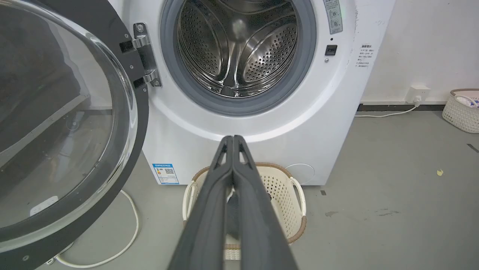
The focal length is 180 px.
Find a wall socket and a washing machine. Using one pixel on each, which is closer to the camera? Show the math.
Wall socket: at (418, 90), depth ≈ 93.4 cm
Washing machine: at (155, 76), depth ≈ 43.1 cm
Comparison: 43.1 < 93.4
Answer: washing machine
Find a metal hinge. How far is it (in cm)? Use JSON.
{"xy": [142, 42], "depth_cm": 38.1}
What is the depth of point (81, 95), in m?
0.296
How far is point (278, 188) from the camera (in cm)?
57.5
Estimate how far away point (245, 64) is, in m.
0.731
